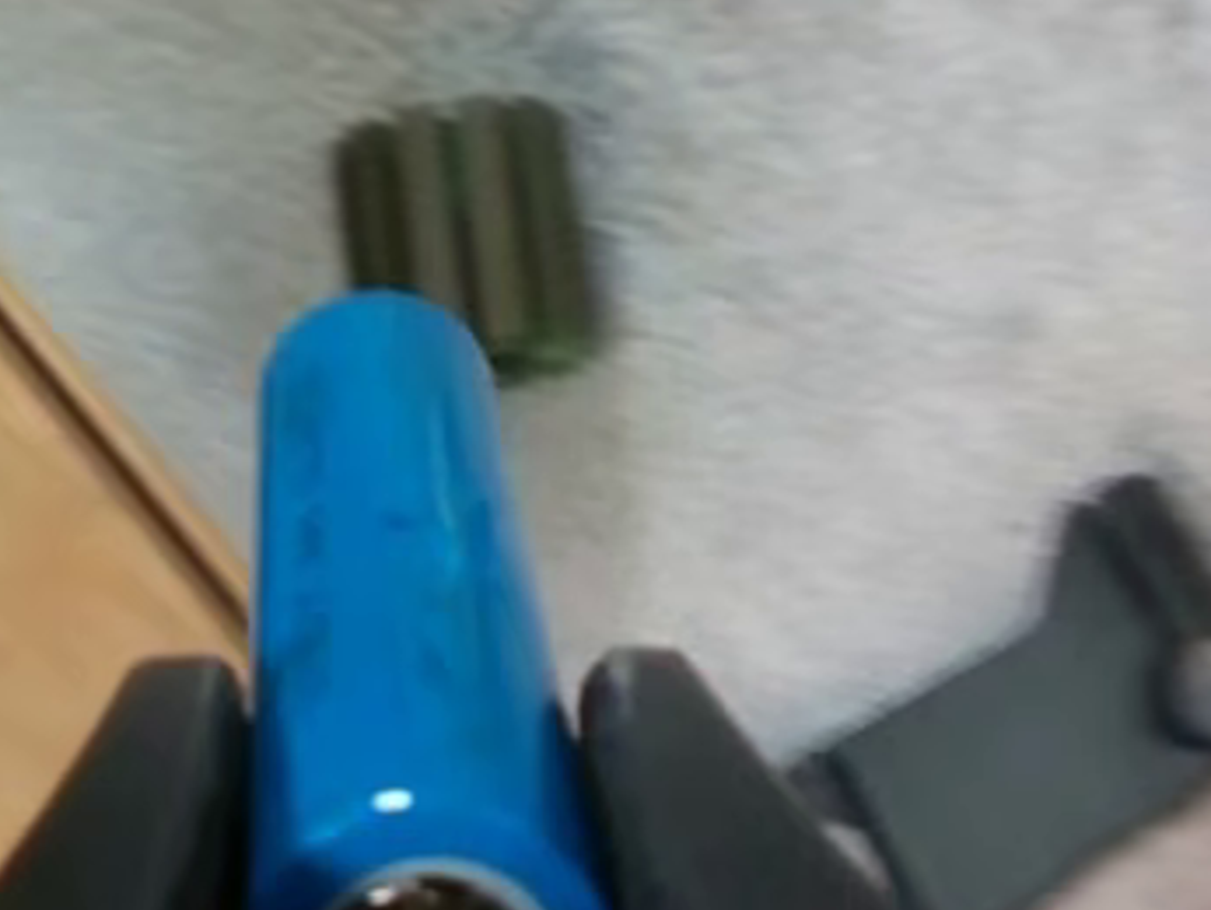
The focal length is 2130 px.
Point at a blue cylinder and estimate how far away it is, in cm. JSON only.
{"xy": [411, 740], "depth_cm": 9.5}
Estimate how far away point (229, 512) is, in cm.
39.1
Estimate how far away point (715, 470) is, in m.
0.339
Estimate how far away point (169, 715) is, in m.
0.100
